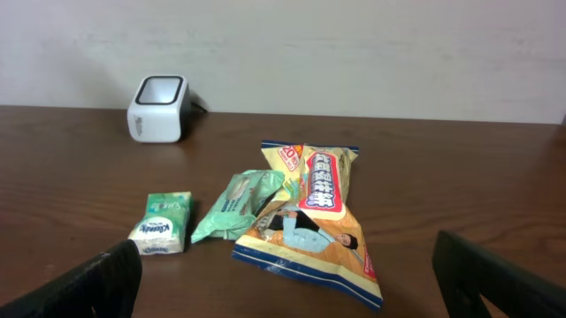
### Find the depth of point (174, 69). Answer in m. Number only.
0.578

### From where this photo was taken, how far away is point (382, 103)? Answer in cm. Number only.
59.1

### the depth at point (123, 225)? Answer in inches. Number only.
13.1

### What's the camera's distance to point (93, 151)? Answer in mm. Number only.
477

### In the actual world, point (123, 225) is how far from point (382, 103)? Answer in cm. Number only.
50.8

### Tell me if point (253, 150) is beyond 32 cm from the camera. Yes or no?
Yes

